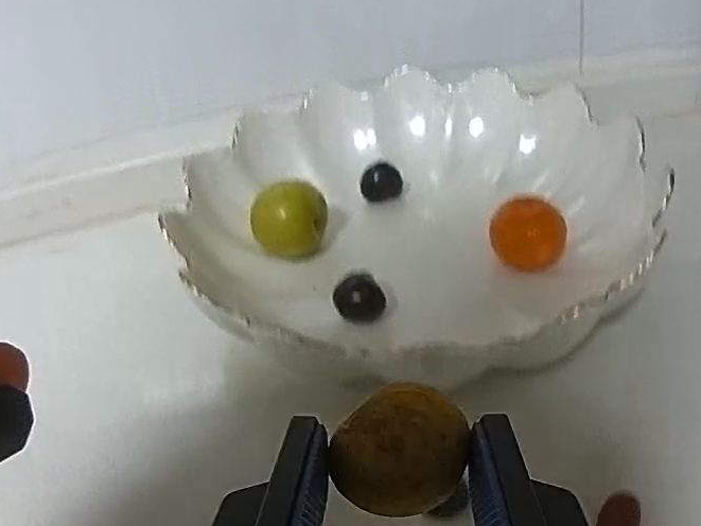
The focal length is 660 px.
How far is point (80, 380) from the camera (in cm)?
34.8
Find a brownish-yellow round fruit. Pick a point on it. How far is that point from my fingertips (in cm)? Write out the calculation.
Where the fingertips would meet: at (403, 438), depth ≈ 12.9 cm
Brownish-yellow round fruit: at (400, 450), depth ≈ 11.4 cm
Ahead = object depth − fingertip depth = 11.4 − 12.9 = -1.5 cm
Right of the fingertips ≈ -0.1 cm
Down from the fingertips ≈ -0.2 cm
Distance = √(ahead² + right² + down²) = √((-1.5)² + (-0.1)² + (-0.2)²) = 1.5 cm
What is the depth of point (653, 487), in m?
0.26
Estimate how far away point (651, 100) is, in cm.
52.6
